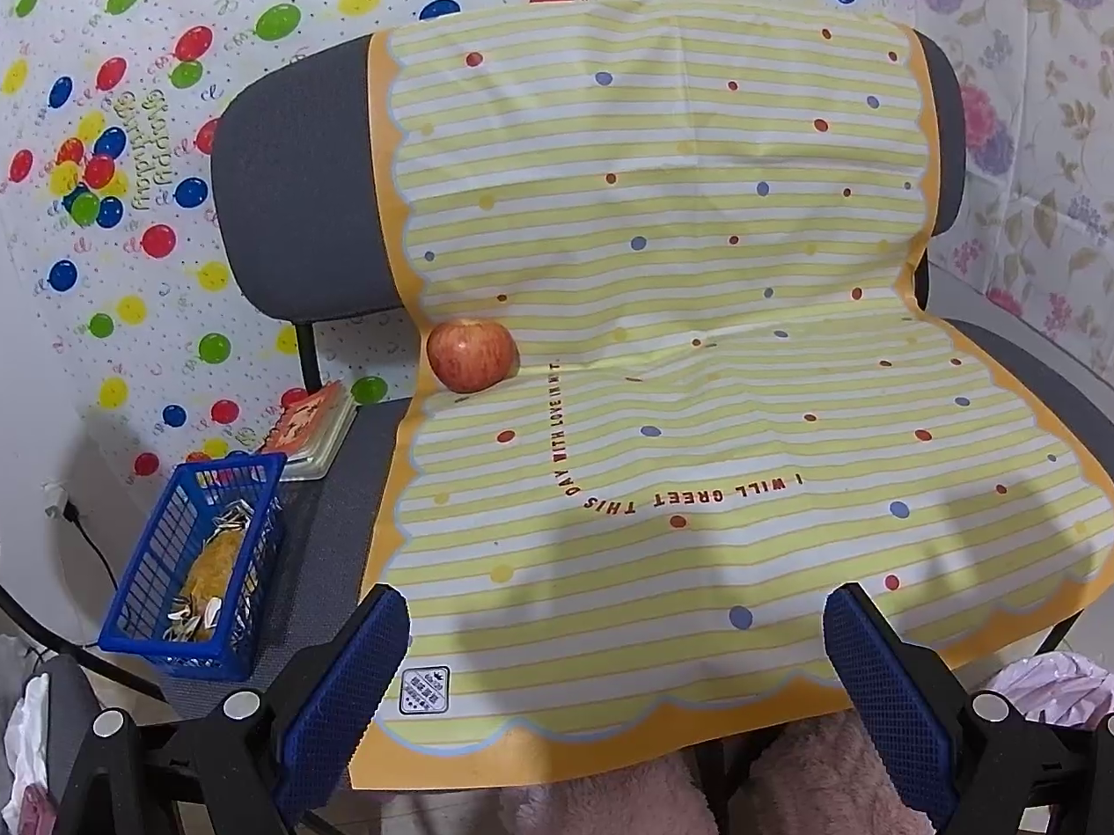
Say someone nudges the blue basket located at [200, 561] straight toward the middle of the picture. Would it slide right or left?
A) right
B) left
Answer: A
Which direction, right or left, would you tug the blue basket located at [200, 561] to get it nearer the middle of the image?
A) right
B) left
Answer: A
